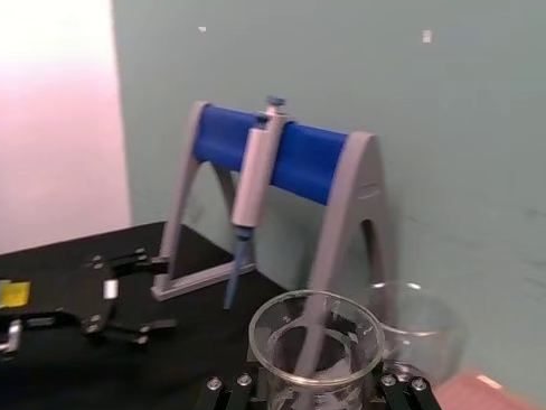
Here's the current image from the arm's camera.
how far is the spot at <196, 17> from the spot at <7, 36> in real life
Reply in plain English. In the real scene, the spot at <7, 36> and the spot at <196, 17> are separated by 45.6 cm, point to point.
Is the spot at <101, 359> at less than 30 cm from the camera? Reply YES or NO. NO.
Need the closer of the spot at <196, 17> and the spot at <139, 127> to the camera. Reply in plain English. Out of the spot at <196, 17> and the spot at <139, 127>, closest to the camera is the spot at <196, 17>.
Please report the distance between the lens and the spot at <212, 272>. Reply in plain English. The estimated depth of the spot at <212, 272> from the camera is 69.1 cm.
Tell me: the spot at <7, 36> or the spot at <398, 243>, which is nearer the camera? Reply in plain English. Of the spot at <7, 36> and the spot at <398, 243>, the shallower in depth is the spot at <398, 243>.
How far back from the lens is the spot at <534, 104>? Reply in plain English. The spot at <534, 104> appears at a camera distance of 35.1 cm.
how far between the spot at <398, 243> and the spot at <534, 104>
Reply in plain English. A string stretched from the spot at <398, 243> to the spot at <534, 104> would measure 20.3 cm.
